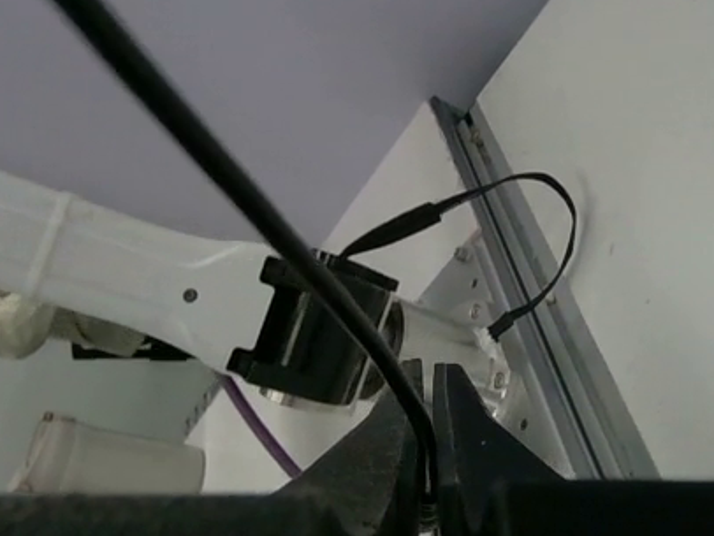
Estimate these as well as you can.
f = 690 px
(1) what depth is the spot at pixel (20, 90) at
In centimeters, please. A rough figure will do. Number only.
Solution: 59
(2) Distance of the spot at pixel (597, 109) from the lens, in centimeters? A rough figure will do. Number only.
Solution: 44
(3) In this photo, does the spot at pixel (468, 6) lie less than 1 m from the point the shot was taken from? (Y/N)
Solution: Y
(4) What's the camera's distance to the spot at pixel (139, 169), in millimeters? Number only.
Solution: 654
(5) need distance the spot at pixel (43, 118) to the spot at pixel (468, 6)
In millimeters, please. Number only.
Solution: 371
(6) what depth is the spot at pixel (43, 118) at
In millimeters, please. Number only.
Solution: 611
